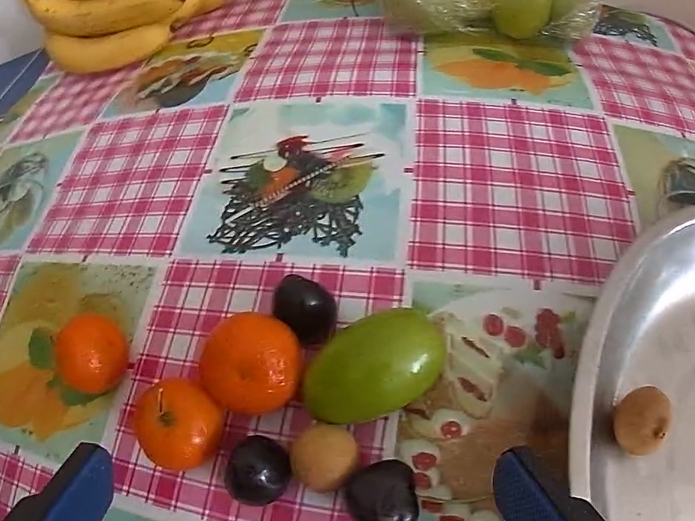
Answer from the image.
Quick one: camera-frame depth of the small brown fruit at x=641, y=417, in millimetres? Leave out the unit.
133

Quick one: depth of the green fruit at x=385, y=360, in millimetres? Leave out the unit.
158

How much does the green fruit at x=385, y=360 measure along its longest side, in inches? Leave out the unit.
2.2

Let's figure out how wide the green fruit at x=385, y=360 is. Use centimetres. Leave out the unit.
3.5

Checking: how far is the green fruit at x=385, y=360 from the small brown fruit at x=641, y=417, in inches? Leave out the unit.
4.1

